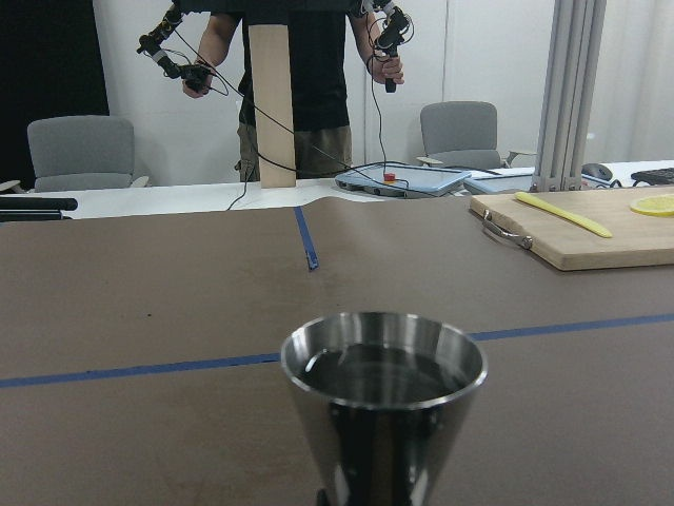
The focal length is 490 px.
lens-to-spot at pixel (634,362) distance - 1.1 feet
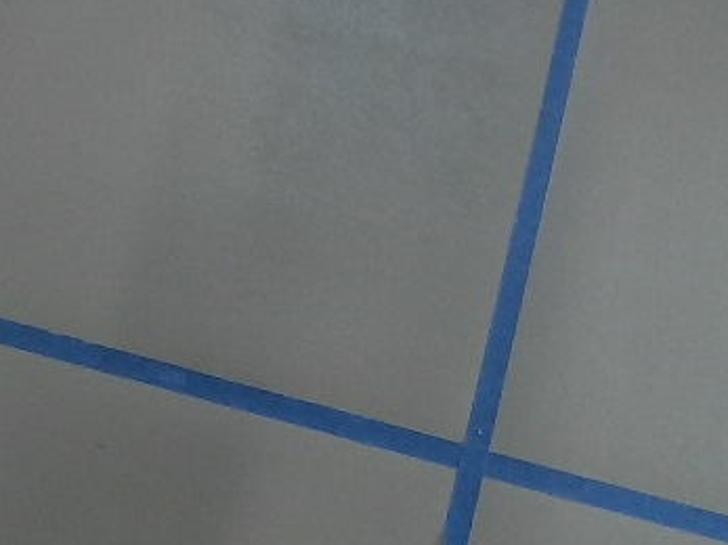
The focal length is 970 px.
lens-to-spot at pixel (605,458) distance - 1.3 feet
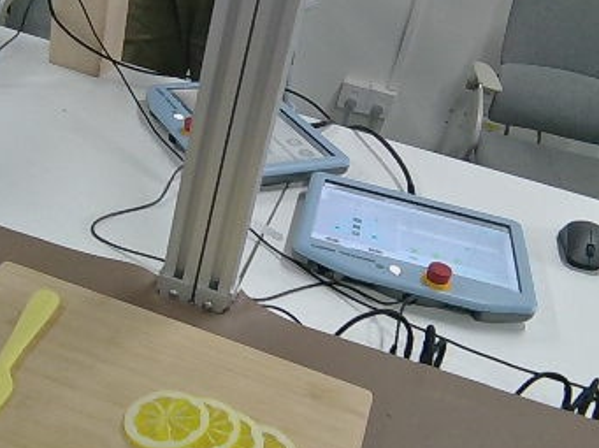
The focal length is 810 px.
lens-to-spot at pixel (39,183) distance - 3.3 feet
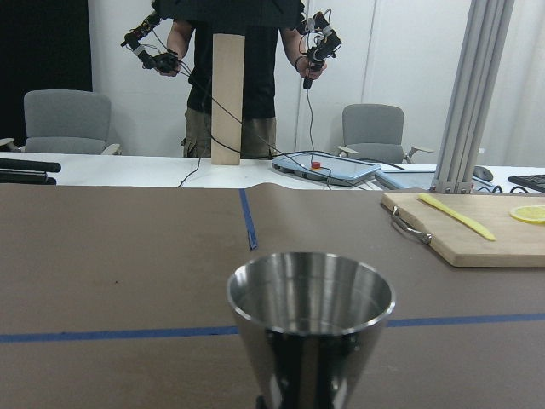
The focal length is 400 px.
lens-to-spot at pixel (54,336) distance - 1.2 feet
